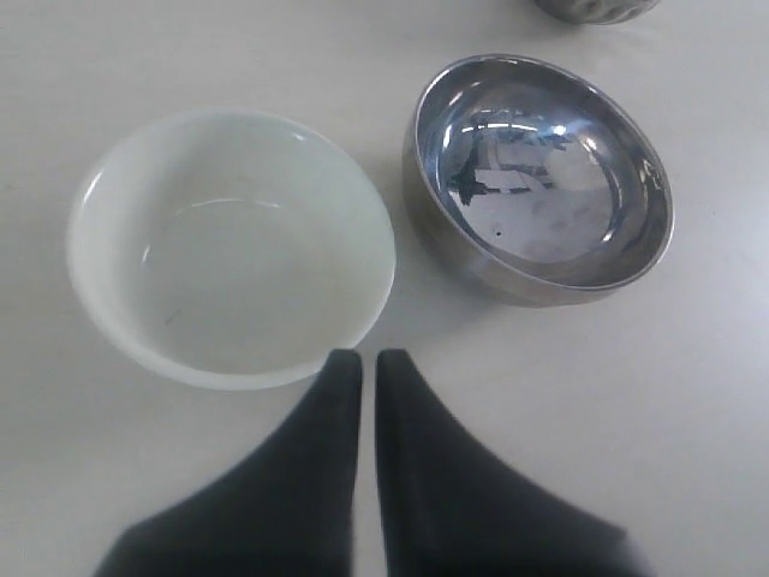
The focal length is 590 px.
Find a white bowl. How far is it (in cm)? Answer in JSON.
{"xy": [230, 248], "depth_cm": 28.2}
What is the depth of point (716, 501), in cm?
29.6
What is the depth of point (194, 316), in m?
0.26
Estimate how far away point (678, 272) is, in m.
0.36
